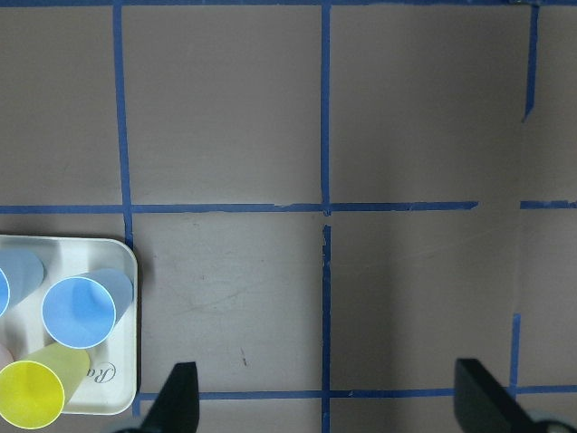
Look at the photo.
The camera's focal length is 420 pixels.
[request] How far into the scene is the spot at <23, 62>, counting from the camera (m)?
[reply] 0.485 metres
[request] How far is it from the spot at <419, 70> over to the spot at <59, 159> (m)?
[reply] 0.437 metres
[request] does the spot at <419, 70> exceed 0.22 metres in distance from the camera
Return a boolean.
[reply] true
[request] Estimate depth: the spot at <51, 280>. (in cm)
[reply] 51.2 centimetres
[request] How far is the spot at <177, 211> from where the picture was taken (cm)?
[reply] 50.6 centimetres
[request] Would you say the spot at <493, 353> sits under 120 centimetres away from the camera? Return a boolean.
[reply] true
